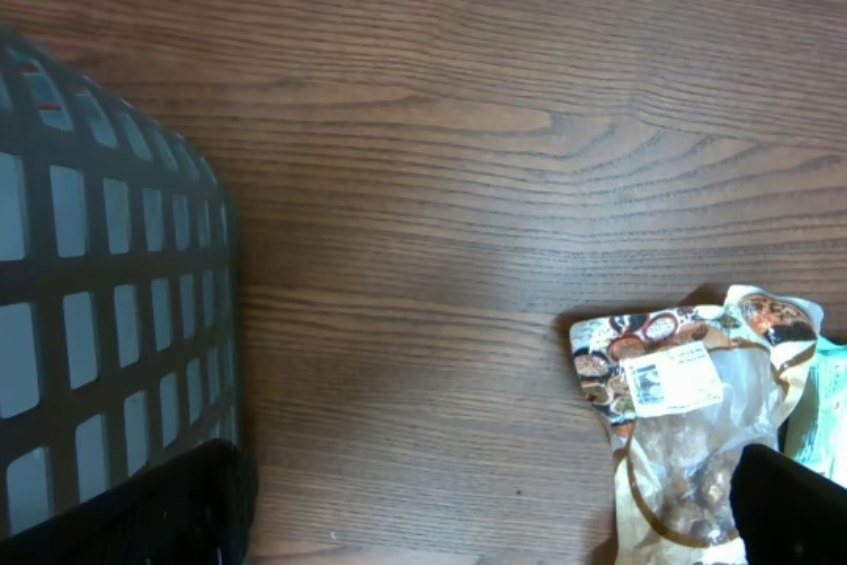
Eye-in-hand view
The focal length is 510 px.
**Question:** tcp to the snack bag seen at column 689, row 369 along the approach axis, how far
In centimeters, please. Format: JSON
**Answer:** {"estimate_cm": 16.7}

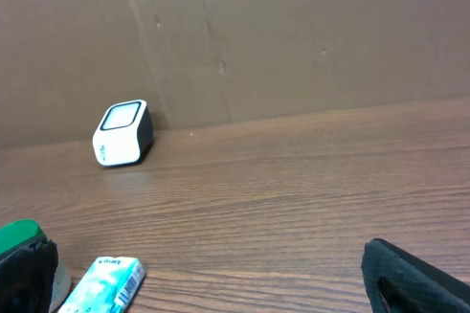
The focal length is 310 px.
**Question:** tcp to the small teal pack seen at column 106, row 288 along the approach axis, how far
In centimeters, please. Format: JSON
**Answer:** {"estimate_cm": 13.7}

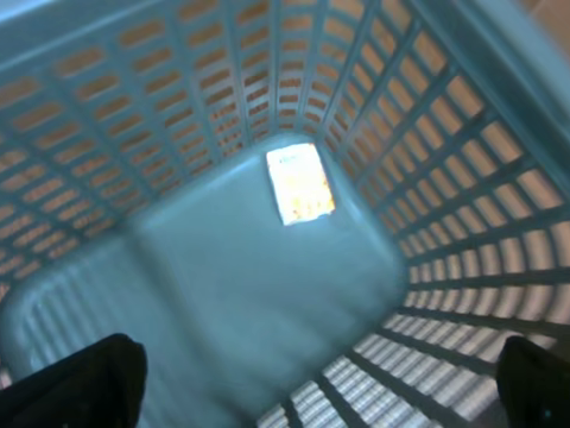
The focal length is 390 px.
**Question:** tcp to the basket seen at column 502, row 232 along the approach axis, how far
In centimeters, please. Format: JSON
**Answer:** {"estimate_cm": 15.4}

